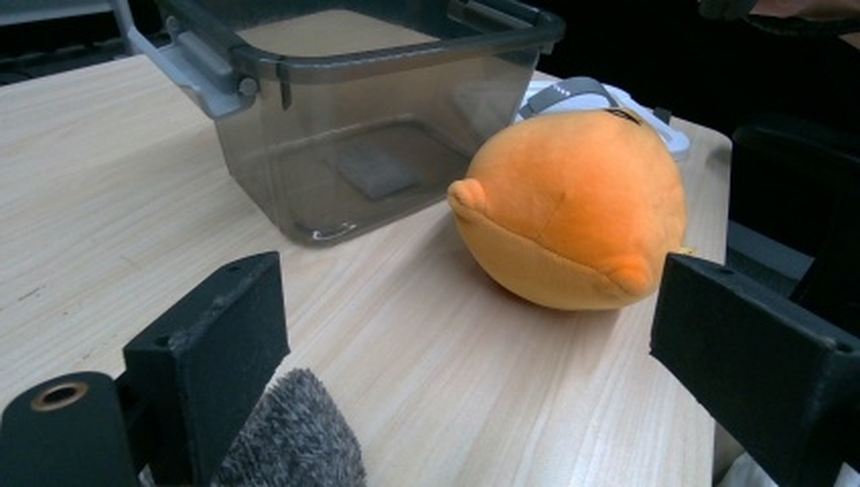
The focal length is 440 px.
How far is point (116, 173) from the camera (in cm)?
32.1
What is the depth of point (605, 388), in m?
0.240
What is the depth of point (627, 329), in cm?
27.5
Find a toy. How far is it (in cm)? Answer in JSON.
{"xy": [564, 199], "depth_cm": 21.7}
